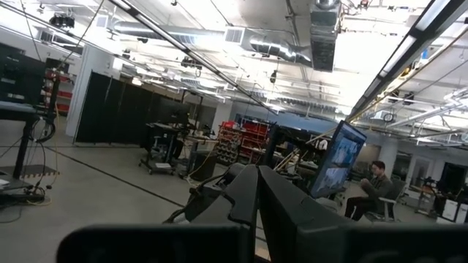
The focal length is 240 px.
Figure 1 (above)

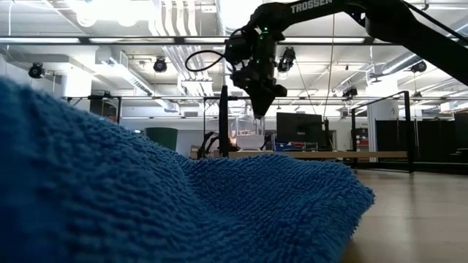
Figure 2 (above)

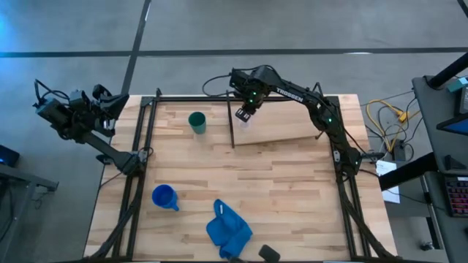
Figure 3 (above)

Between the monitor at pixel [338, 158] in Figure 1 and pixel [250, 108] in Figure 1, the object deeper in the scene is pixel [250, 108] in Figure 1.
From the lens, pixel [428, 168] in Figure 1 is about 501 cm away.
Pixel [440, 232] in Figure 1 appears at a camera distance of 4 cm.
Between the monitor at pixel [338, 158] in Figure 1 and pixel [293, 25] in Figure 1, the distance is 300 cm.
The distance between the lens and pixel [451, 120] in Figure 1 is 494 cm.
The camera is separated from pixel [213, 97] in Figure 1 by 581 cm.
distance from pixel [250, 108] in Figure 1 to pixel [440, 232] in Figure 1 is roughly 576 cm
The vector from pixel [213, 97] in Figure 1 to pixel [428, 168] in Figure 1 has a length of 503 cm.
